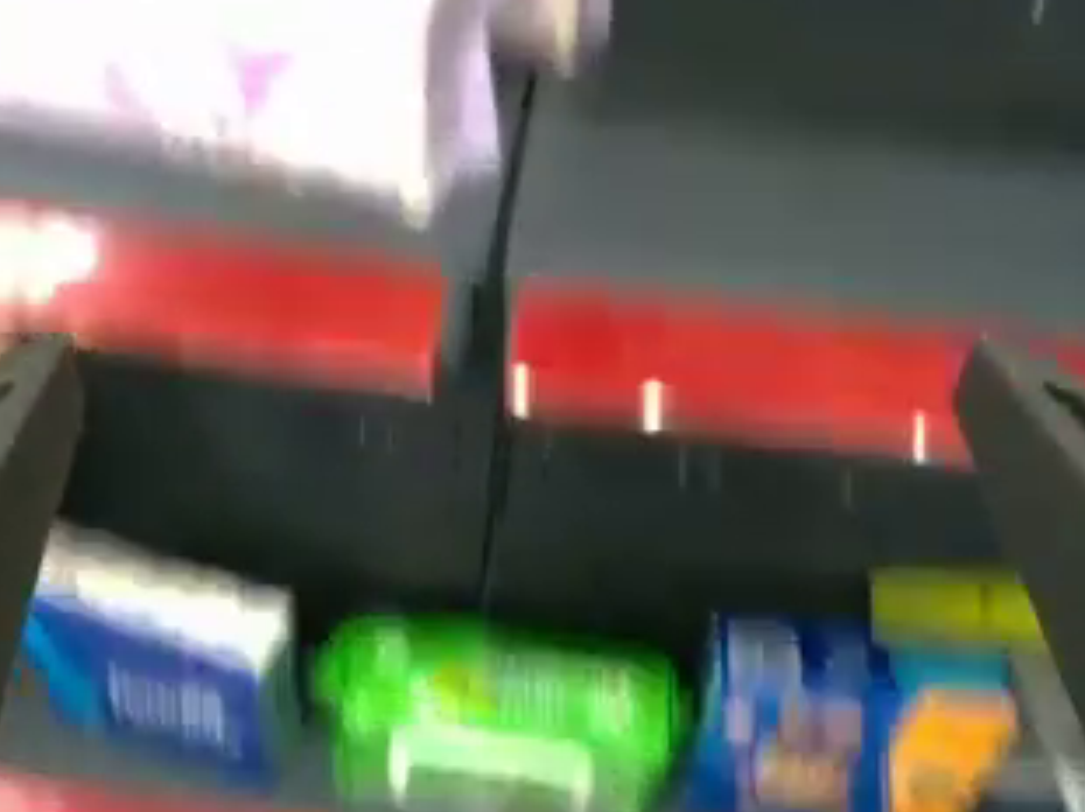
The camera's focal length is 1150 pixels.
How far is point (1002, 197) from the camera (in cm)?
45.5
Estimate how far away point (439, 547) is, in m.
0.813
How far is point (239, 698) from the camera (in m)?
0.591
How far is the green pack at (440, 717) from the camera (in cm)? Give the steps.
True span ≈ 19.2 cm
Endpoints: (317, 696), (669, 757)
Span in the image = √((669 - 317)² + (757 - 696)²) = 357 px
Distance from the camera = focal length · true span / span in the image = 1150 · 19.2 / 357 = 61.8 cm
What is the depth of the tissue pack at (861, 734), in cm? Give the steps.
True span ≈ 16.1 cm
Endpoints: (704, 710), (1001, 756)
Span in the image = √((1001 - 704)² + (756 - 710)²) = 301 px
Distance from the camera = focal length · true span / span in the image = 1150 · 16.1 / 301 = 61.5 cm
